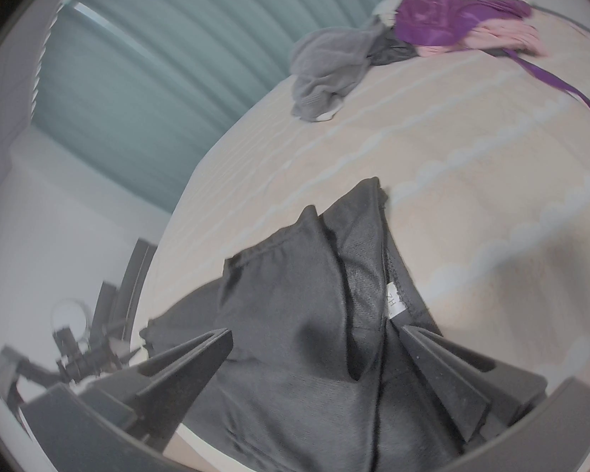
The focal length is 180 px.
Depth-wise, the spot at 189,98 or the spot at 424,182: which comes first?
The spot at 424,182

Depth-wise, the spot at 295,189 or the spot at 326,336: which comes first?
The spot at 326,336

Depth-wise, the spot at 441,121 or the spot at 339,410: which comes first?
The spot at 339,410

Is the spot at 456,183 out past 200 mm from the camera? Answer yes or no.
No

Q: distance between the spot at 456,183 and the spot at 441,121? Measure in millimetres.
79 mm

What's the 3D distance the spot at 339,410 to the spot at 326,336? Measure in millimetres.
47 mm

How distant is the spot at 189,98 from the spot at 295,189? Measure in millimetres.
1615 mm

